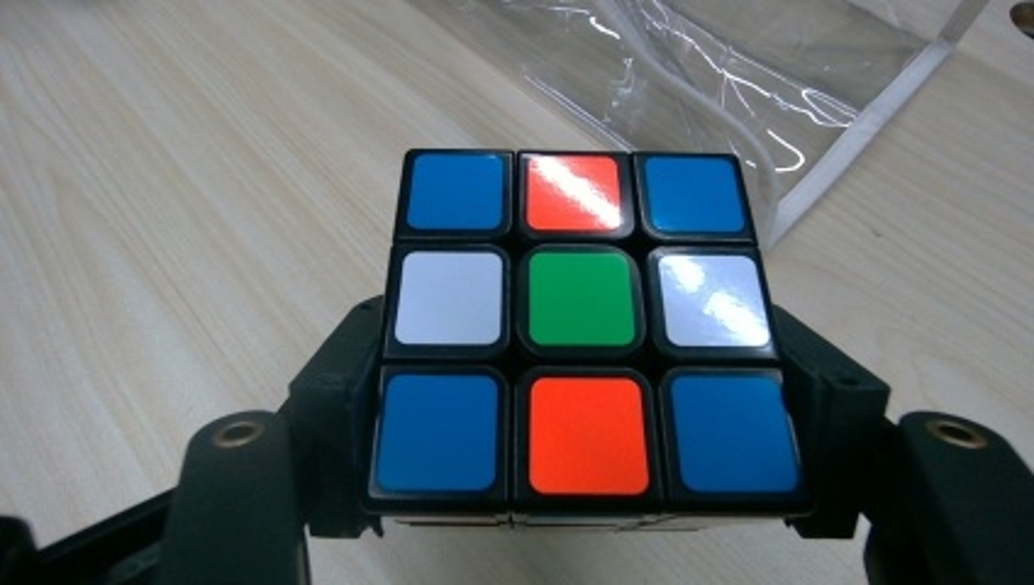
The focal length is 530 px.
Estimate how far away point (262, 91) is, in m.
0.243
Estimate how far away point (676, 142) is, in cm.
23.6
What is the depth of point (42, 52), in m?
0.249
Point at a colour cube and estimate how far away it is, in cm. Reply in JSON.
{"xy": [584, 405], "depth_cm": 7.1}
